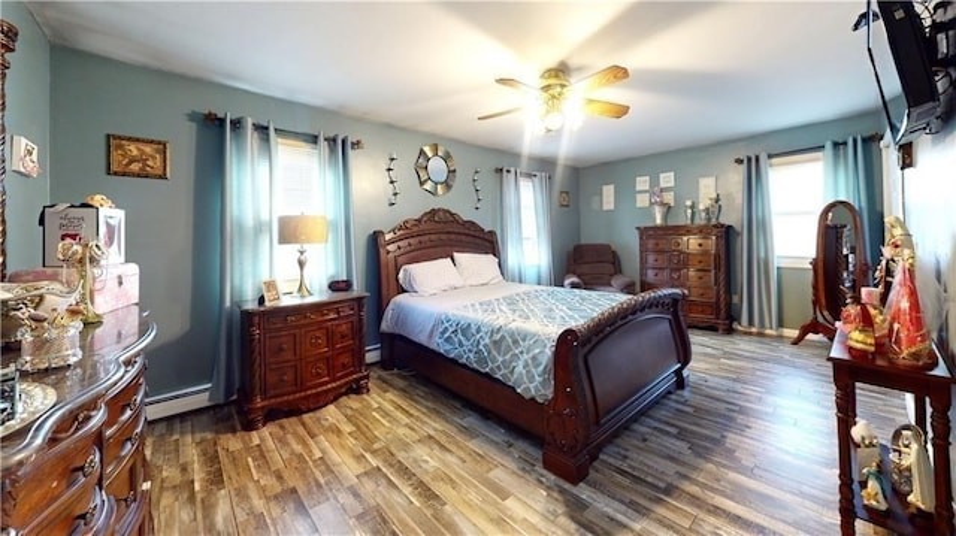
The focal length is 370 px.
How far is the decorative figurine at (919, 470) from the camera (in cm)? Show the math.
Opposite edges: (920, 430), (920, 509)
Real size ~ 28.7 cm
Size in the image = 509 - 430 = 79 px
Depth = focal length * real size / size in the image = 370 * 28.7 / 79 = 134.4 cm
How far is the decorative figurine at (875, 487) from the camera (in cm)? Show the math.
Opposite edges: (873, 464), (884, 511)
Real size ~ 18.4 cm
Size in the image = sqrt((884 - 873)**2 + (511 - 464)**2) = 48 px
Depth = focal length * real size / size in the image = 370 * 18.4 / 48 = 141.8 cm
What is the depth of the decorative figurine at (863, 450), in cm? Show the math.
Opposite edges: (857, 418), (864, 481)
Real size ~ 26.1 cm
Size in the image = sqrt((864 - 857)**2 + (481 - 418)**2) = 63 px
Depth = focal length * real size / size in the image = 370 * 26.1 / 63 = 153.3 cm
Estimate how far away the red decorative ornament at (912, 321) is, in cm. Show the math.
Opposite edges: (901, 259), (927, 368)
Real size ~ 38.8 cm
Size in the image = sqrt((927 - 901)**2 + (368 - 259)**2) = 112 px
Depth = focal length * real size / size in the image = 370 * 38.8 / 112 = 128.2 cm
